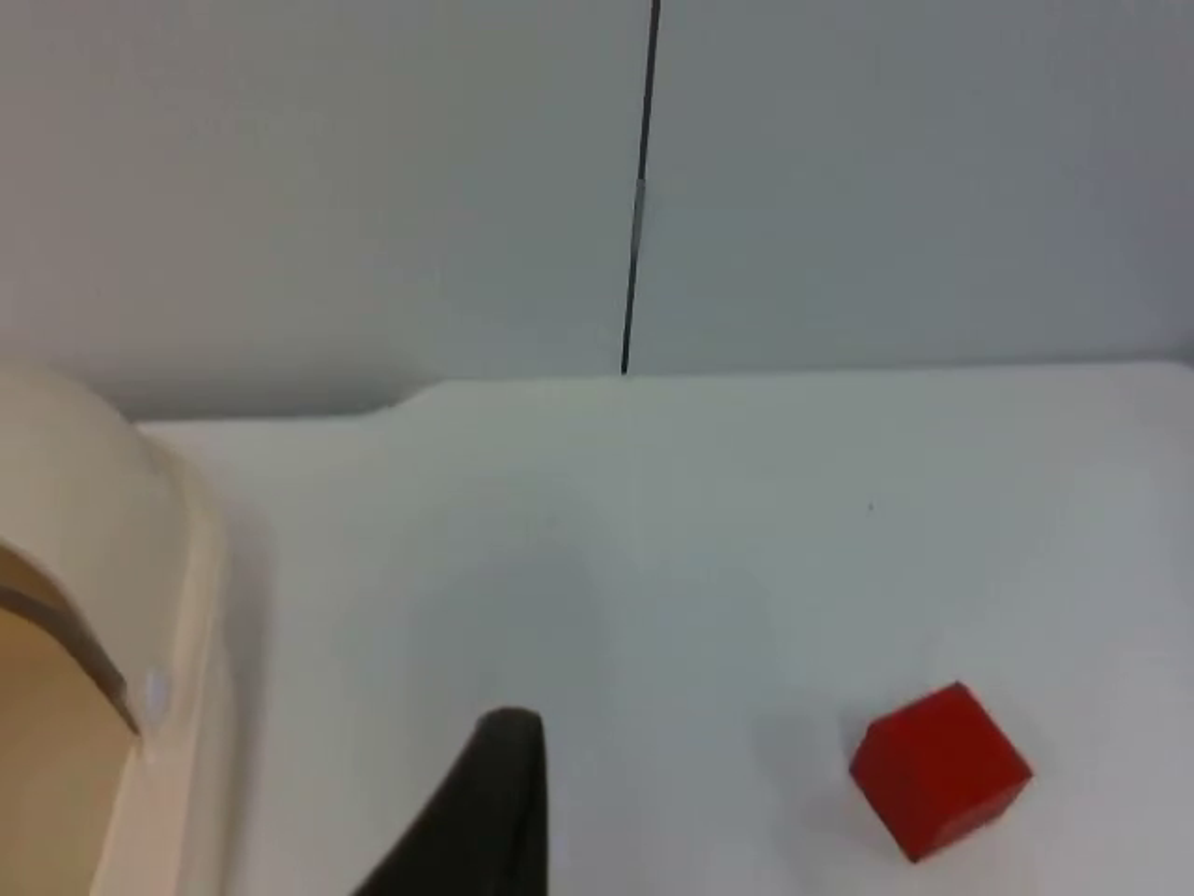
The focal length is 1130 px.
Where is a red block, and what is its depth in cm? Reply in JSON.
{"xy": [937, 770], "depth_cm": 47.0}
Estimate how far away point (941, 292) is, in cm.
65.4
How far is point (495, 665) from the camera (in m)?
0.55
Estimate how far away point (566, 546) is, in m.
0.60
